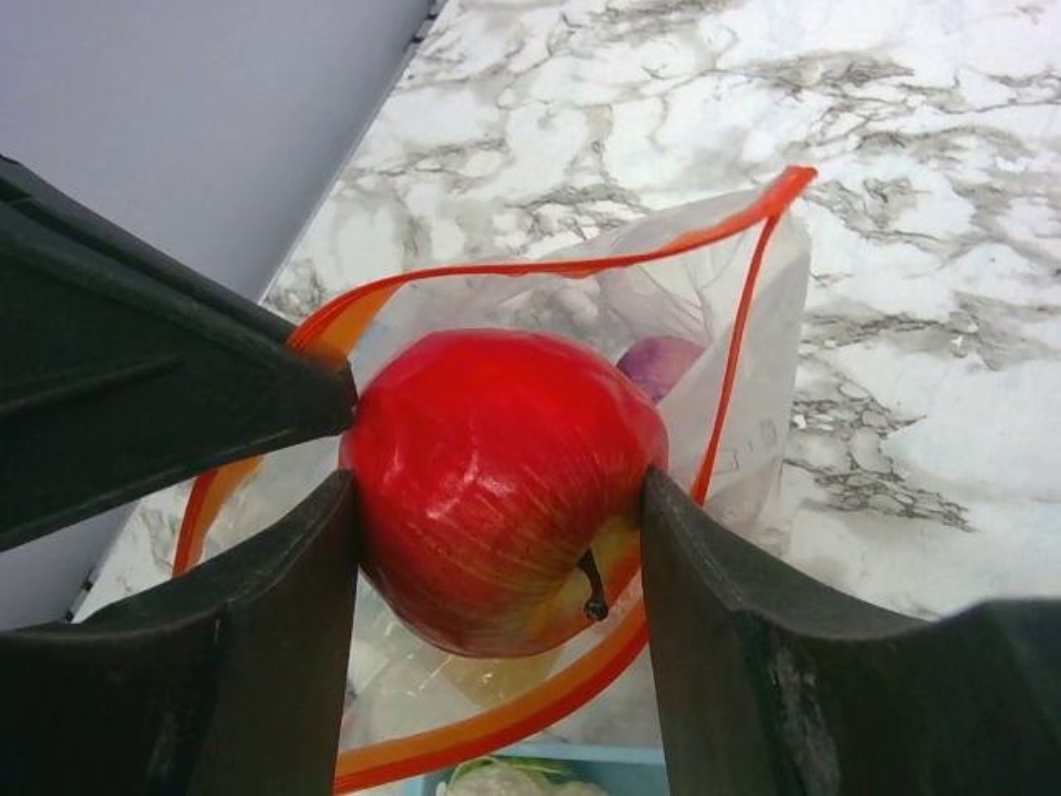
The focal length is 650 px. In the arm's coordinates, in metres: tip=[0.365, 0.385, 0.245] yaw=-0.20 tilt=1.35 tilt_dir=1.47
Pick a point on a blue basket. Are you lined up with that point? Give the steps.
Blue basket: at (632, 763)
Spot straight below the gripper: (508, 487)
Offset right in the picture: about -0.021 m, after correcting for the viewing angle (in raw pixels, the point is right of the landing spot)
Offset up in the picture: about -0.064 m
Picture right, in the arm's axes = (cos(yaw), sin(yaw)) = (cos(-0.20), sin(-0.20)) = (0.980, -0.199)
Picture up, in the arm's axes = (-sin(yaw), cos(yaw)) = (0.199, 0.980)
Move = offset right * picture right + offset up * picture up = -0.021 * (0.980, -0.199) + (-0.064) * (0.199, 0.980) = (-0.033, -0.059) m
New position = tip + move = (0.365, 0.385) + (-0.033, -0.059) = (0.332, 0.326) m
Distance to move = sqrt((-0.033)^2 + (-0.059)^2) = 0.068 m
Lined up (within 0.02 m)? 0.068 >= 0.02, so no
